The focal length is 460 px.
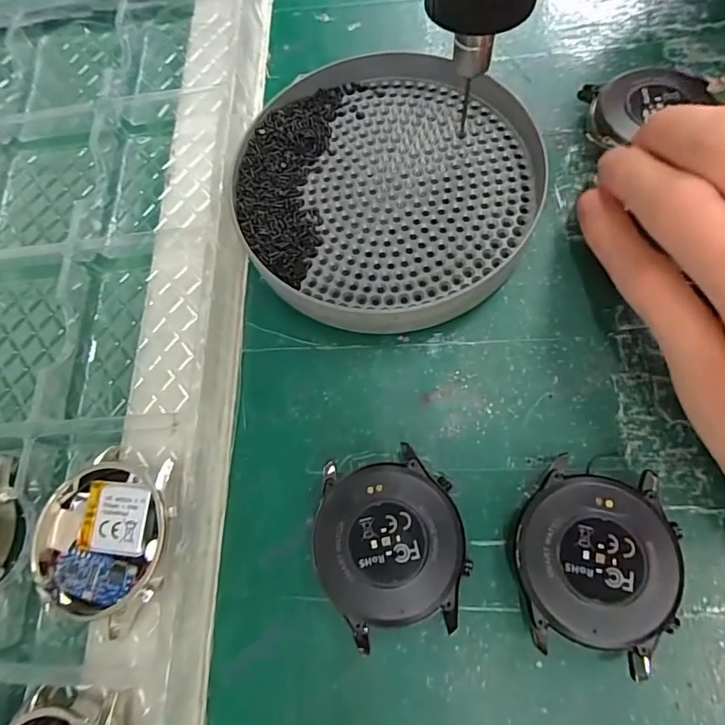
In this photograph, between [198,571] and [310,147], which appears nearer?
[198,571]

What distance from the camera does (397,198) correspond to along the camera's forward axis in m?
0.177

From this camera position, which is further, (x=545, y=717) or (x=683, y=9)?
(x=683, y=9)

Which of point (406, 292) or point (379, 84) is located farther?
point (379, 84)

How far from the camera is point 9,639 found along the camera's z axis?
0.150m

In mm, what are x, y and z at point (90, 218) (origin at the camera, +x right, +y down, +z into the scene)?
(-118, -62, 200)

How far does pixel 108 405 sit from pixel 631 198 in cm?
18.9

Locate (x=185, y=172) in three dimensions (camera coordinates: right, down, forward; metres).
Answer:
(-0.076, -0.082, 0.199)

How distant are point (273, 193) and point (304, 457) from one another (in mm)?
101

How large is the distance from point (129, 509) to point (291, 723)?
0.080m

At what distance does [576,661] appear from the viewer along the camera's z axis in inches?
5.04

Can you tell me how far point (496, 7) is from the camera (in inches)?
5.08

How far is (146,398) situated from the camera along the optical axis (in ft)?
0.552

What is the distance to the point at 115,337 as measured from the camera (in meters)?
0.179

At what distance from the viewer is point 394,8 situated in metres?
0.221

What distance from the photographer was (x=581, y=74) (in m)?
0.195

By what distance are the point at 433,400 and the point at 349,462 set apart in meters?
0.036

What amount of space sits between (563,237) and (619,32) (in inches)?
4.28

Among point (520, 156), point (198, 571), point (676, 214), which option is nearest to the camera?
point (676, 214)

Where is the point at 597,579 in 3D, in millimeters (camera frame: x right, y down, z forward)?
(64, 59, 125)

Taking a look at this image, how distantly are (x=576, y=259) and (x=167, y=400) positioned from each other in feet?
0.518

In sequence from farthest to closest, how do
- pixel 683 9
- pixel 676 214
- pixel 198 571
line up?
pixel 683 9
pixel 198 571
pixel 676 214

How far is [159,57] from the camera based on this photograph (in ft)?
0.734
